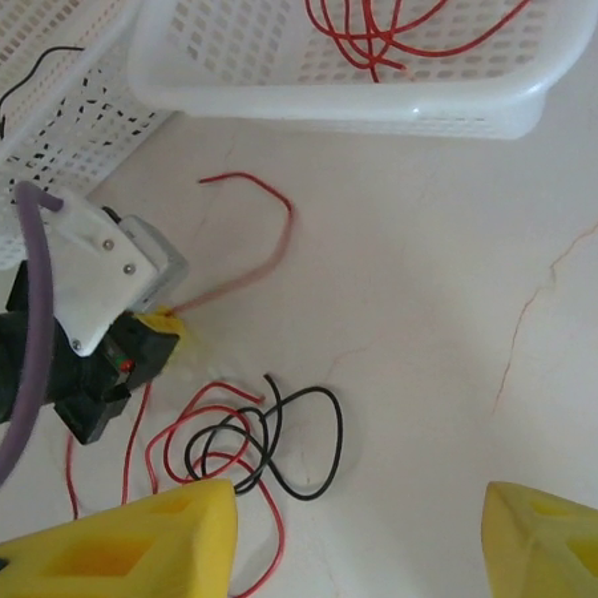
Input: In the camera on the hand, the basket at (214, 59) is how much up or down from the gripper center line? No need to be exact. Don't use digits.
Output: up seventy-two millimetres
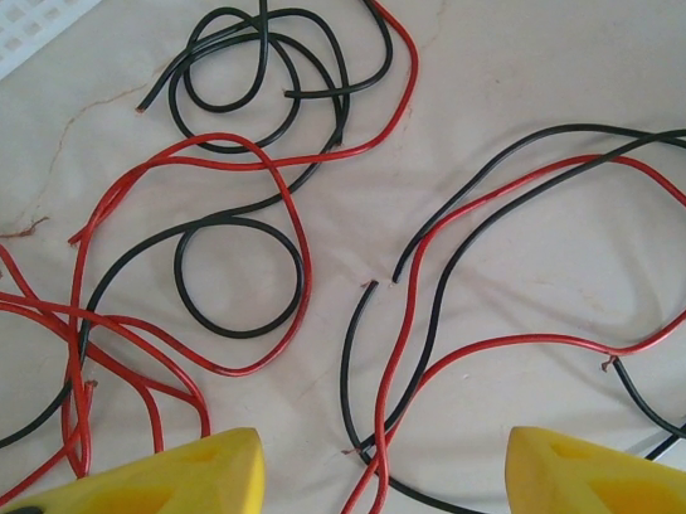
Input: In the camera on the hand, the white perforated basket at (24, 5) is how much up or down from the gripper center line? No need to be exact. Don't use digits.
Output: up eighty-two millimetres
